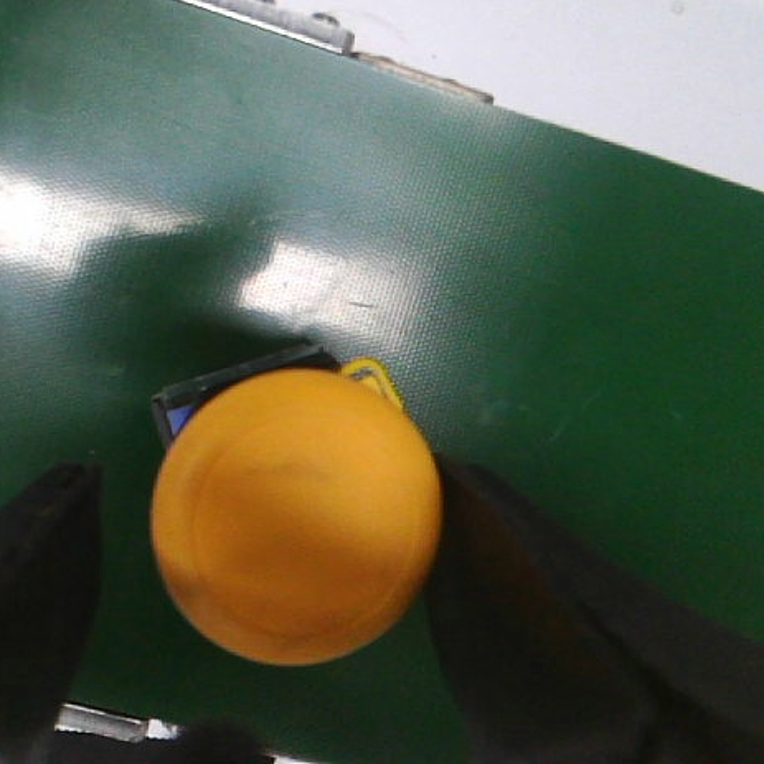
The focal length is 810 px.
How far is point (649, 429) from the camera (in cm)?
18.2
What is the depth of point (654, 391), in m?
0.182
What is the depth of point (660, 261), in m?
0.179
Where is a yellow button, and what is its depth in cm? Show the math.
Position in the image: (296, 504)
Opposite edges: (229, 648), (360, 386)
Size in pixels = √((360 - 229)² + (648 - 386)²) = 293 px
Actual size ≈ 4.0 cm
Depth = focal length × actual size / size in pixels = 810 × 4.0 / 293 = 11.1 cm
